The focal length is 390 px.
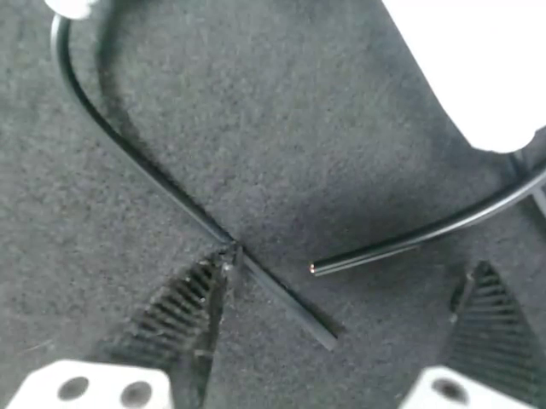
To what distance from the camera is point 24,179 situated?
10.9 centimetres

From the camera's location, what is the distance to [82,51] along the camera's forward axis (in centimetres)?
9.3

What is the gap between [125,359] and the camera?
8.1 centimetres

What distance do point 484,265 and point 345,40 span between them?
7.4 centimetres

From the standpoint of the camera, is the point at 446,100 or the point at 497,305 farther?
the point at 497,305

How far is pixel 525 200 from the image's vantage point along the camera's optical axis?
0.107 m

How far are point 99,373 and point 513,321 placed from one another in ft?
0.299

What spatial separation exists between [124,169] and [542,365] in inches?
4.25

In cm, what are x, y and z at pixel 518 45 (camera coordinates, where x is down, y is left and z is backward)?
(-2.6, -4.2, -6.5)

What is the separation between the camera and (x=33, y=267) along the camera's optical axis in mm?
122

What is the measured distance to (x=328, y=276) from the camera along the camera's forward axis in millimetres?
121

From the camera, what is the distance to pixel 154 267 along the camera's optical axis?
0.397 feet

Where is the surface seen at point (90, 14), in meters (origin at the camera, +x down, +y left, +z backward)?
(-0.042, 0.041, -0.089)

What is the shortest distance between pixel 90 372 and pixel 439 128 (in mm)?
97

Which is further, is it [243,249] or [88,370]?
[243,249]

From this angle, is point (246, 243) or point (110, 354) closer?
point (110, 354)

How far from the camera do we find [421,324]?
0.129m

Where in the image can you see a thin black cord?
(145, 162)
